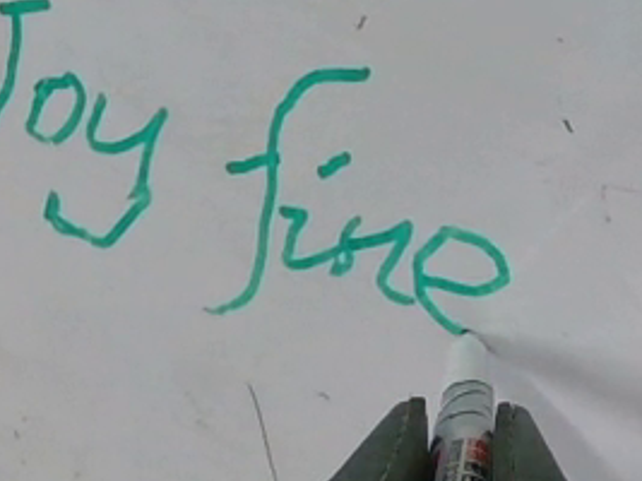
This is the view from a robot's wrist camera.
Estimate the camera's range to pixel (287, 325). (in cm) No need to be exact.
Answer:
~22 centimetres.
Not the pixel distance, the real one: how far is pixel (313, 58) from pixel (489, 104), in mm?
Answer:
~38 millimetres.
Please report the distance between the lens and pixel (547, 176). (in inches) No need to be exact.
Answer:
~7 inches.
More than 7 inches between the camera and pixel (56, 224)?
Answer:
Yep.
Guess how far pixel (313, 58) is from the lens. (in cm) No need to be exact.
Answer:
~20 centimetres.
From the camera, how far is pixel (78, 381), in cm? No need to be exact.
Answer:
~25 centimetres.
